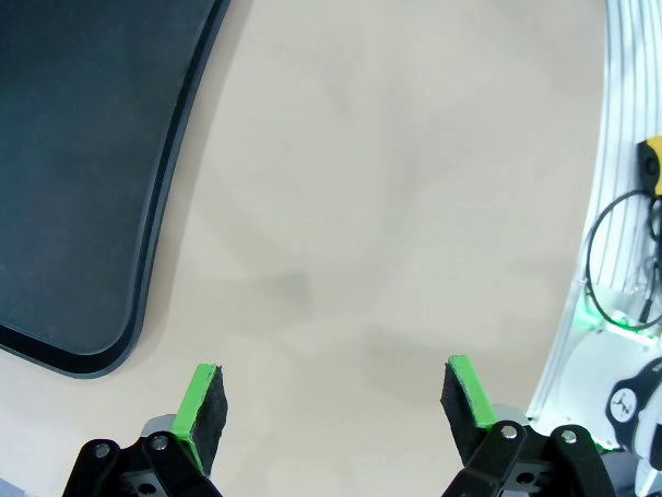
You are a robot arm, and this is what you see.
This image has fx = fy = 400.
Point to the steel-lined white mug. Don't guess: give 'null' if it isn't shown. null
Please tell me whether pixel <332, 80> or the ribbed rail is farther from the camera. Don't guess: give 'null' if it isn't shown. the ribbed rail
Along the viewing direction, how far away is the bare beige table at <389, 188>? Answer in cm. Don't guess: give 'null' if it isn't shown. approx. 26.0 centimeters
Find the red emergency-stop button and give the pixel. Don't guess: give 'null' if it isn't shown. null
